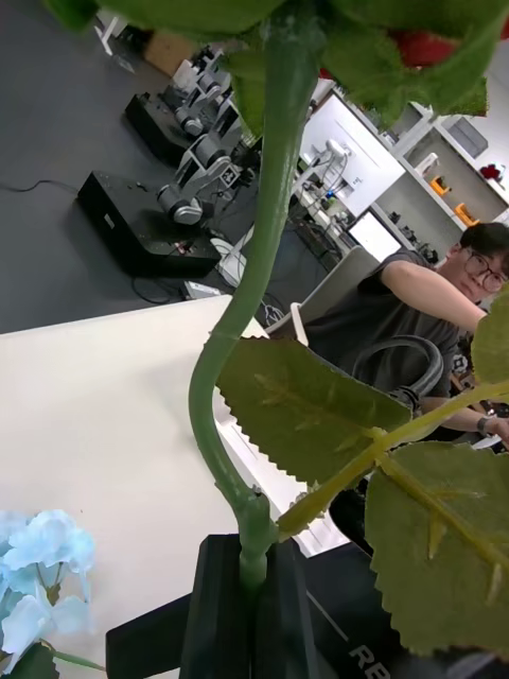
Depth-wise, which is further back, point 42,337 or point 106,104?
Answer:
point 106,104
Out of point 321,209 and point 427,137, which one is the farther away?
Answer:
point 427,137
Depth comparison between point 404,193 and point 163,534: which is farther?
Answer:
point 404,193
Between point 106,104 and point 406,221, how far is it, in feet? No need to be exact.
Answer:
12
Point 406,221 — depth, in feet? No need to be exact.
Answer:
17
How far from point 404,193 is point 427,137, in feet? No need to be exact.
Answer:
2
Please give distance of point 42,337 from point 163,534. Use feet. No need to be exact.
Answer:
1
